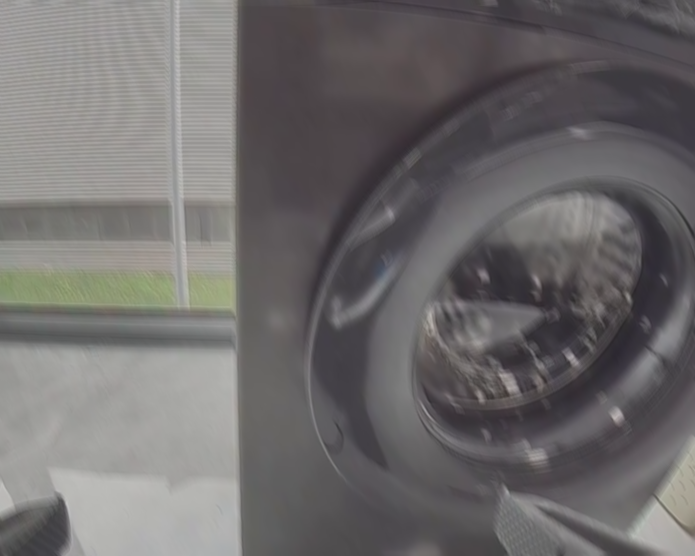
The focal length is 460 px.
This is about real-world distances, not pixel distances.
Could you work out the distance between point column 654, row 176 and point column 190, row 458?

82cm

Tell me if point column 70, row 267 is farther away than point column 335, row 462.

yes

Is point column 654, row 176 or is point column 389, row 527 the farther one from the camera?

point column 389, row 527

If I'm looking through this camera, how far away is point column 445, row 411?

47cm

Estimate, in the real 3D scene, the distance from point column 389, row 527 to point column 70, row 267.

102cm

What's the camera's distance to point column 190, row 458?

80cm

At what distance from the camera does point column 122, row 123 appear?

95cm

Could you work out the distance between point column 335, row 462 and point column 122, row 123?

92cm

